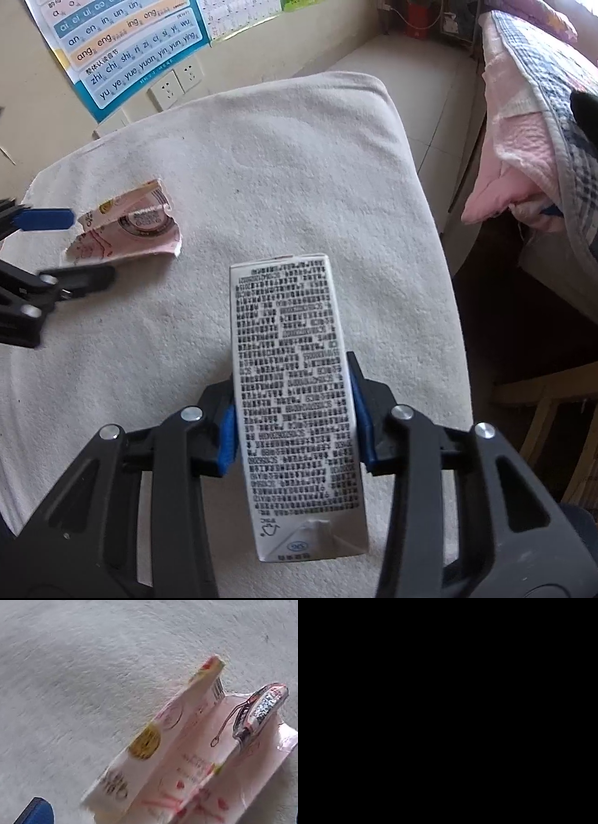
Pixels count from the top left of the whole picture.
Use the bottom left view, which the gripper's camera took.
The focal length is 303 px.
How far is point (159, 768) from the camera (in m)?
0.118
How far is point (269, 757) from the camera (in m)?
0.133
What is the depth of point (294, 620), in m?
0.178
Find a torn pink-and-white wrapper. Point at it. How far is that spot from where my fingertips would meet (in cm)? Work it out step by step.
Where the fingertips would meet: at (174, 797), depth: about 13.1 cm
Torn pink-and-white wrapper: at (189, 780), depth: about 11.1 cm
Ahead = object depth - fingertip depth = 11.1 - 13.1 = -2.0 cm
Right of the fingertips: about 0.6 cm
Down from the fingertips: about -1.1 cm
Distance = sqrt(ahead^2 + right^2 + down^2) = sqrt((-2.0)^2 + 0.6^2 + (-1.1)^2) = 2.4 cm
